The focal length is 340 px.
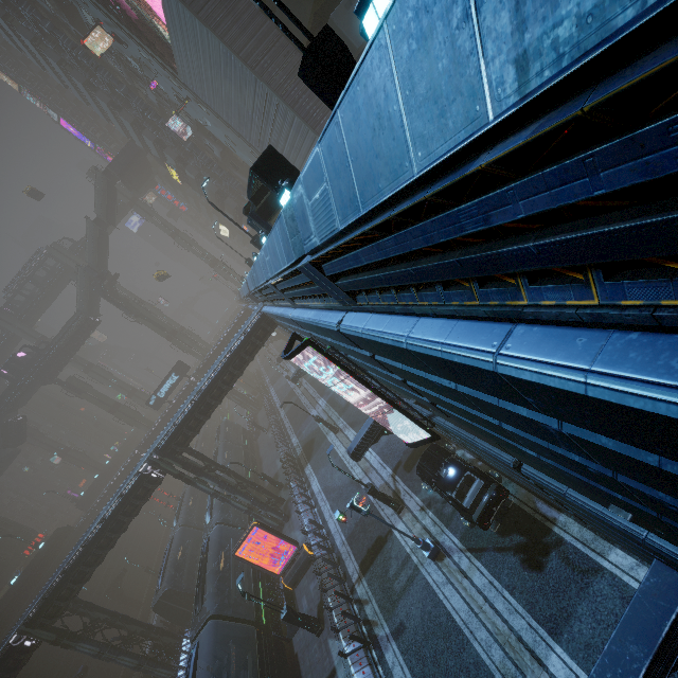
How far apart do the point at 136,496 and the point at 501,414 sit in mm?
27319

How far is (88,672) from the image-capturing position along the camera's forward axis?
34.3 meters

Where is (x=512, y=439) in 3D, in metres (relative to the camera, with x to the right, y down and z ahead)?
(2.59, 1.50, 5.06)

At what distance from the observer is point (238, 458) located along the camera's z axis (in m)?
41.3

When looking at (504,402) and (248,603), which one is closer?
(504,402)

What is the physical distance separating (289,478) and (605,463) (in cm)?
3055

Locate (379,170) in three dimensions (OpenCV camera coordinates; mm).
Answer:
(305, -1265, 2537)

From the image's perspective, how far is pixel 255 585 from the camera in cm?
2217

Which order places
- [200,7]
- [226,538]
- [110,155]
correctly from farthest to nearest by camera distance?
[110,155]
[226,538]
[200,7]

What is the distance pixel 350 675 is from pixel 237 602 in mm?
11266

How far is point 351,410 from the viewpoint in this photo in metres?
30.8

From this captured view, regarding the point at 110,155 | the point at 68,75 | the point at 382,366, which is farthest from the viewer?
the point at 110,155

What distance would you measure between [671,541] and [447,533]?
1187 centimetres

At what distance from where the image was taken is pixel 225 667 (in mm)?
17438

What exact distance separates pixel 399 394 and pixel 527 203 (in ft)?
42.8

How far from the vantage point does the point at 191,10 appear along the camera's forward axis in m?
19.0

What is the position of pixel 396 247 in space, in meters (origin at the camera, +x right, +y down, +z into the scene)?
(0.52, -0.83, 3.05)

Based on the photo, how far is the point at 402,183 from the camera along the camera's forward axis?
232cm

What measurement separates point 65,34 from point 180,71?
69.0 feet

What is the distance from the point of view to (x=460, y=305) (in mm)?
3289

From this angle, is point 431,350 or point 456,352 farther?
point 431,350

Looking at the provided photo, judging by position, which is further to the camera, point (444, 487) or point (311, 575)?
point (311, 575)

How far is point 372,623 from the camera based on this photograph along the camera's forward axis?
52.5ft
